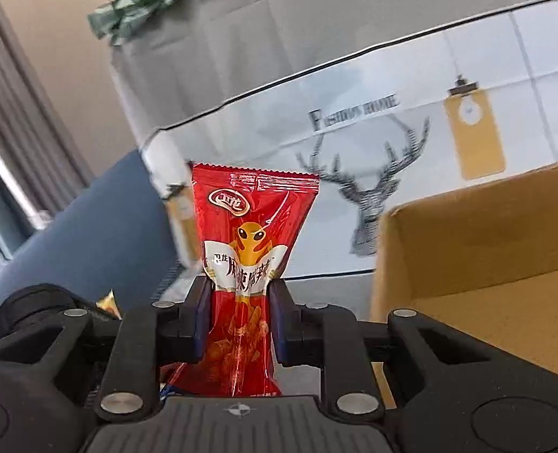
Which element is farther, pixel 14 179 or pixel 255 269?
pixel 14 179

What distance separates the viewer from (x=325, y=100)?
518 mm

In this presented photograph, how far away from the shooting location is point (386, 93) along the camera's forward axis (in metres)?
0.484

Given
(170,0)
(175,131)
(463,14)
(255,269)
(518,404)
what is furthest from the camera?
(175,131)

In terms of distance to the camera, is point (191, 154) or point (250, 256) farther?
point (191, 154)

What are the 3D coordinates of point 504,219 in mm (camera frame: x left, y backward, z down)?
(-169, -267, -2)

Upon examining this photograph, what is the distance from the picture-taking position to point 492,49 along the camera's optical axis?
413 millimetres

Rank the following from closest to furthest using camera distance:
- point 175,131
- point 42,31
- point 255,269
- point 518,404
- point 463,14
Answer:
1. point 518,404
2. point 255,269
3. point 463,14
4. point 175,131
5. point 42,31

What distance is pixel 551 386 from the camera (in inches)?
2.24

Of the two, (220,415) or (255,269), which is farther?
(255,269)

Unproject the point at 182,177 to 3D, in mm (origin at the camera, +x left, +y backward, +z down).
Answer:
(135, -548, -67)

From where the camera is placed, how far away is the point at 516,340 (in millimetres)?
253

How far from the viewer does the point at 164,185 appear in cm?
53.9

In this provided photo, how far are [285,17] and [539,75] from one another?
0.347 meters

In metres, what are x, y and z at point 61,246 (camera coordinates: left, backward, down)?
(0.252, -0.422, 0.028)

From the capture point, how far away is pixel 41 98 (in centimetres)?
84.7

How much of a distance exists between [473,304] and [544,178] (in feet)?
0.382

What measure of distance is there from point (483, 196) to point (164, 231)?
40.4cm

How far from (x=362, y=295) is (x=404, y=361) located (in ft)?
1.093

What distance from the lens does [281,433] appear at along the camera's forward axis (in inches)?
2.12

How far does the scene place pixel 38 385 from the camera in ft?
0.182

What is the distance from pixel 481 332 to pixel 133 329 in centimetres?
27.7

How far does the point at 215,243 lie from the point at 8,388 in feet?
0.354
